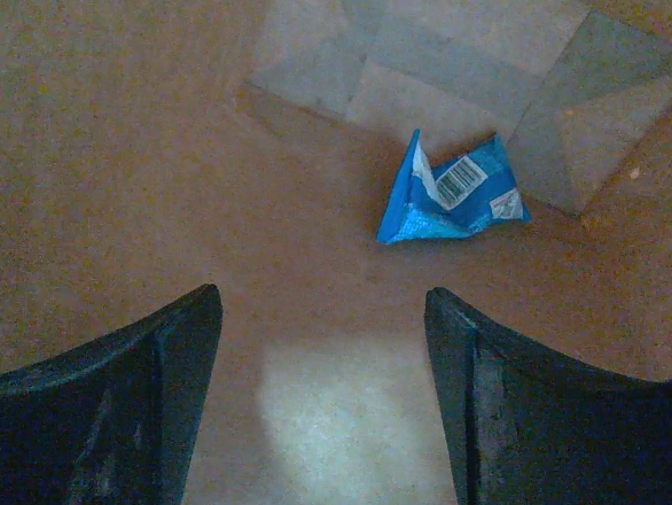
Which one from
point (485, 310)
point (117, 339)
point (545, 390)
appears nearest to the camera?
point (545, 390)

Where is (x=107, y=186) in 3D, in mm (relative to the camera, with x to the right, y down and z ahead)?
(-126, -36, 246)

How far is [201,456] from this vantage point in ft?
0.639

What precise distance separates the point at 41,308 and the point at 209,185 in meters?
0.105

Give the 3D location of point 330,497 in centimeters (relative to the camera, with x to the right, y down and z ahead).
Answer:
(-0.2, 10.7, 19.9)

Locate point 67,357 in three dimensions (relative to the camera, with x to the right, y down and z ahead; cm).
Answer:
(-5.3, 2.1, 8.9)

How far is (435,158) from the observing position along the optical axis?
0.334 metres

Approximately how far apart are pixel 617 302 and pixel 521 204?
0.088 meters

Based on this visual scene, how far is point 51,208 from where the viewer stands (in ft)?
0.762

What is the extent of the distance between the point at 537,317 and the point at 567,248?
2.46 inches

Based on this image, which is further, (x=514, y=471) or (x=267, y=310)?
(x=267, y=310)

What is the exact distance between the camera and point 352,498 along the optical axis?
0.658 ft

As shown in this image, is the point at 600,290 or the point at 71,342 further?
the point at 600,290

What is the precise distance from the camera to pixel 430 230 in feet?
0.890

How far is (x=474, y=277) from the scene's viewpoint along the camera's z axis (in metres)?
0.274

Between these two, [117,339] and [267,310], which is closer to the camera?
[117,339]

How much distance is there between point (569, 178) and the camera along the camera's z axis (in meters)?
0.338

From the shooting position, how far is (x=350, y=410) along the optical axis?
21.8 cm

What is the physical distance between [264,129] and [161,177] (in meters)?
0.073

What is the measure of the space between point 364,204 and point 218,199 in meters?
0.088

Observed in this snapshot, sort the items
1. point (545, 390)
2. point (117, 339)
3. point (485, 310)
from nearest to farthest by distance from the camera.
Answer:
point (545, 390) → point (117, 339) → point (485, 310)

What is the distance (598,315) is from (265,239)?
0.213m

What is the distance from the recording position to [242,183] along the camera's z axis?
0.268 m
